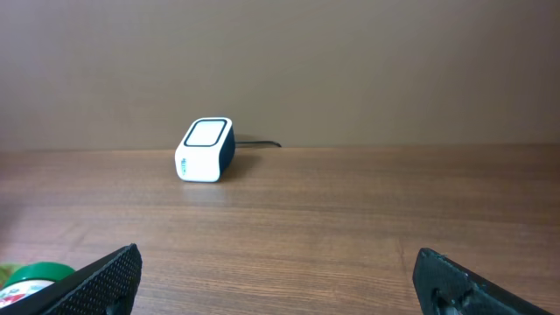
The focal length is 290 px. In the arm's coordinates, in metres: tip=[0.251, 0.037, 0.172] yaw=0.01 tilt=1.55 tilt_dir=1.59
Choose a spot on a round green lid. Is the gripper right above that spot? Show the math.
Round green lid: at (51, 271)
Going straight down, the gripper lands: below the picture
Offset right in the picture ≈ -0.231 m
Offset up in the picture ≈ 0.124 m
Picture right, in the arm's axes = (cos(yaw), sin(yaw)) = (cos(0.01), sin(0.01)) = (1.000, 0.010)
Picture up, in the arm's axes = (-sin(yaw), cos(yaw)) = (-0.010, 1.000)
Move = offset right * picture right + offset up * picture up = -0.231 * (1.000, 0.010) + 0.124 * (-0.010, 1.000) = (-0.232, 0.122) m
Target = tip + move = (0.251, 0.037) + (-0.232, 0.122) = (0.019, 0.159) m
Distance to move = sqrt((-0.232)^2 + 0.122^2) = 0.262 m
Lined up (within 0.02 m)? 0.262 >= 0.02, so no
